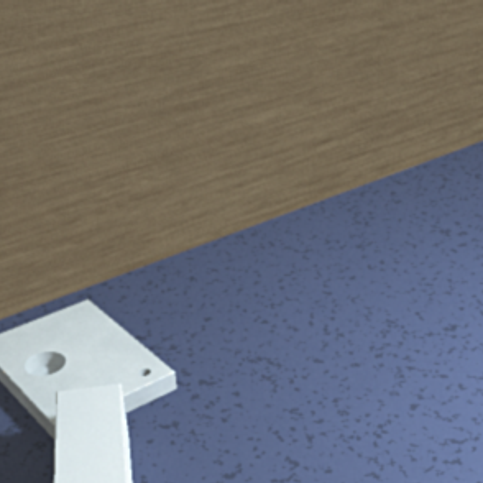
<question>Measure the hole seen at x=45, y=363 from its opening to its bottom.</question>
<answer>10 millimetres</answer>
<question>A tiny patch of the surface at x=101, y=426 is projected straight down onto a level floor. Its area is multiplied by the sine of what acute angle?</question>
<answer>90 degrees</answer>
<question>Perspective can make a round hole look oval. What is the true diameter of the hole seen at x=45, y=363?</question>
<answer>24 millimetres</answer>
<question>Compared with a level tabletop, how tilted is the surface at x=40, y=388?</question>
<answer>0 degrees</answer>
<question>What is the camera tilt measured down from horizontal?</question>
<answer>29 degrees</answer>
